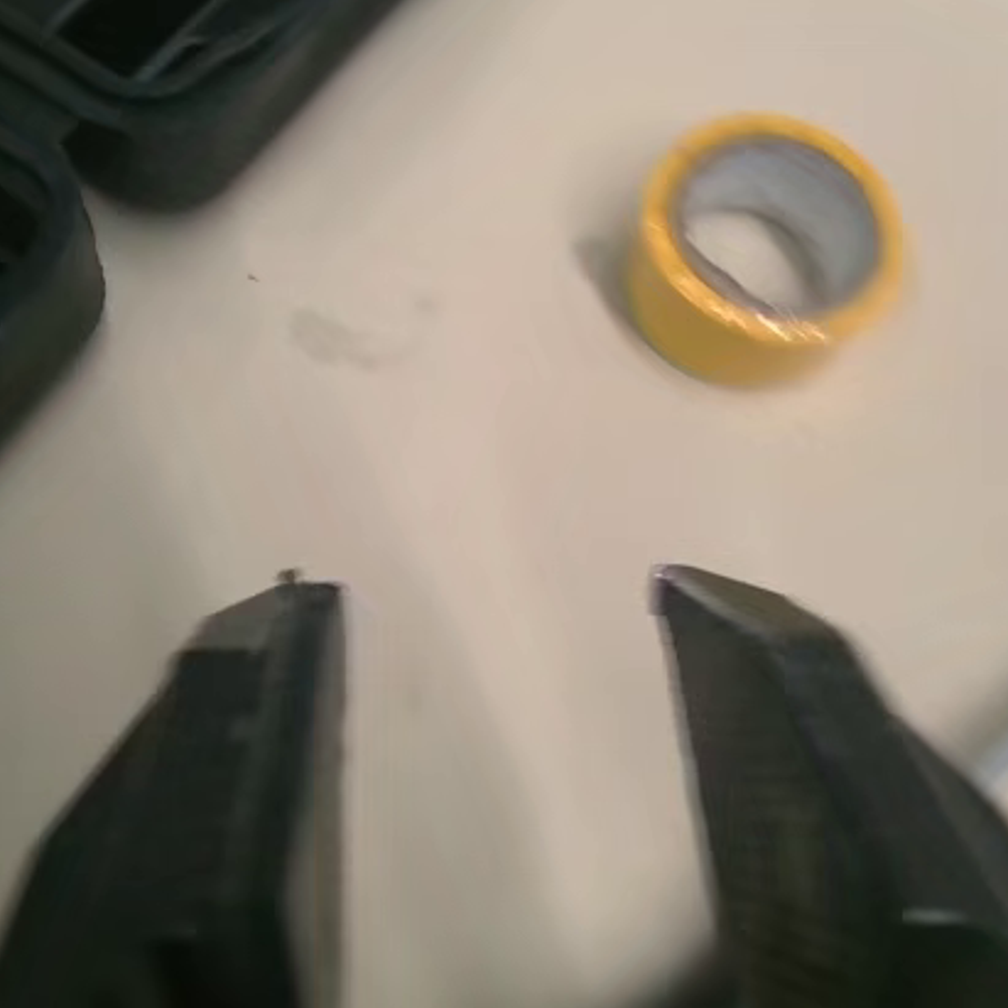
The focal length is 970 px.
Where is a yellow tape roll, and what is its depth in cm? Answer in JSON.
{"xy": [766, 241], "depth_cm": 17.8}
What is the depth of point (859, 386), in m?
0.17
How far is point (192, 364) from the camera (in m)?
0.17
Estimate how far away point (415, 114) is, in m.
0.19
